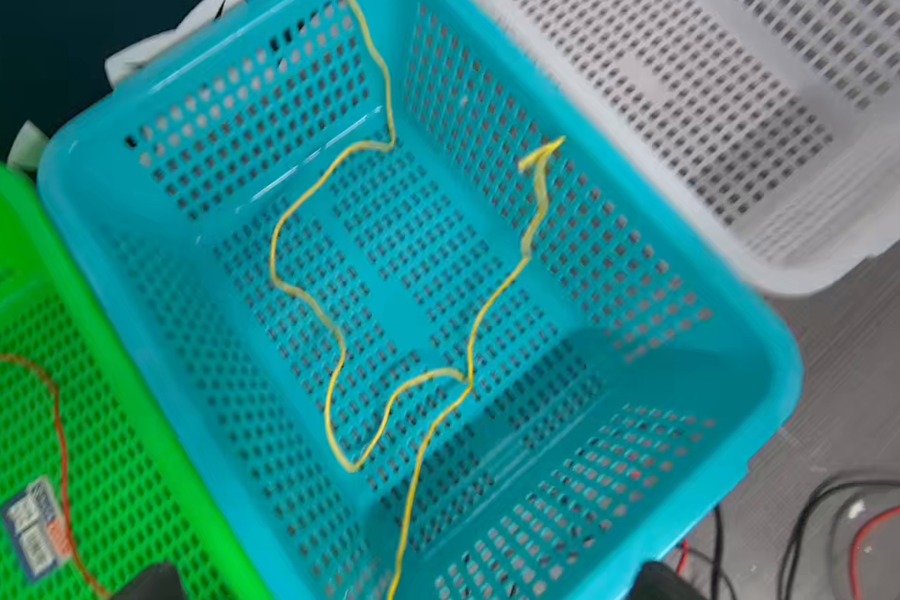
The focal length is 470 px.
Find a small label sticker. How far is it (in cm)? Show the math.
Location: (34, 519)
Edges: (21, 491), (54, 570)
Apparent size = √((54 - 21)² + (570 - 491)²) = 86 px
Physical size ≈ 5.3 cm
Depth = focal length × physical size / apparent size = 470 × 5.3 / 86 = 29.0 cm
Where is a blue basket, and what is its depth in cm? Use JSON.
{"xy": [637, 364], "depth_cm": 30.2}
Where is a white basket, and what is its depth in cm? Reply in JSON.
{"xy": [810, 69], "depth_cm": 36.7}
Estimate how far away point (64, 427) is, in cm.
31.9
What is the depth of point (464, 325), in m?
0.33
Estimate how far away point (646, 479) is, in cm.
23.0
